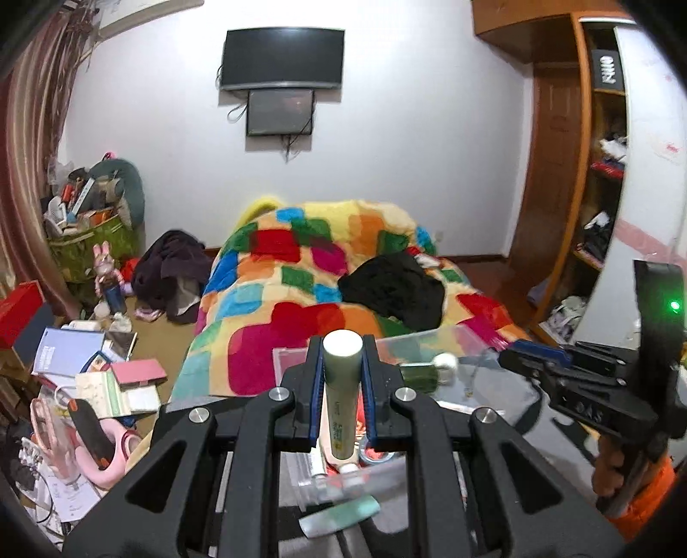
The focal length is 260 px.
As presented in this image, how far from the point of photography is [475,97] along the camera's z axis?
1.515 metres

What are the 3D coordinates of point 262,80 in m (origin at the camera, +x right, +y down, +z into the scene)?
(-0.479, -1.152, 1.179)

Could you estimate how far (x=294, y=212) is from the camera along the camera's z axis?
0.898 m

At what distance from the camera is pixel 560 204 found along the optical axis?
1.502m

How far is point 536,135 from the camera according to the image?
1.565 metres

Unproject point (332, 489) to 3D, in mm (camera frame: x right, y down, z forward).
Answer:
(-8, 161, 152)

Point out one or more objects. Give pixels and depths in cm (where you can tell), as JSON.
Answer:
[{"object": "pale green tube", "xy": [340, 399], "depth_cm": 11.4}, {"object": "clear bin", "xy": [468, 339]}, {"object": "patchwork blanket", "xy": [301, 266], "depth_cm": 77.8}]

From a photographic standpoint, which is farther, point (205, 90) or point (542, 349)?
point (205, 90)

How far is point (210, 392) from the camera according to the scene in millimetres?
373

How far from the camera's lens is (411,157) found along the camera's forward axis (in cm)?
168.5

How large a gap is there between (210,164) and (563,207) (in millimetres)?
2543

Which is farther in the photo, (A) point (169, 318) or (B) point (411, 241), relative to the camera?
(B) point (411, 241)

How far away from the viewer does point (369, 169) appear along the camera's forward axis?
5.475 feet

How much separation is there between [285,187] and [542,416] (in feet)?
5.530

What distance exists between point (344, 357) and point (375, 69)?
6.099 feet

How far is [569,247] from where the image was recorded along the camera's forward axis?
102.6 cm

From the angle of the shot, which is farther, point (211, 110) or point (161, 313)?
point (211, 110)

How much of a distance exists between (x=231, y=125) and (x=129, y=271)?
1.036 meters
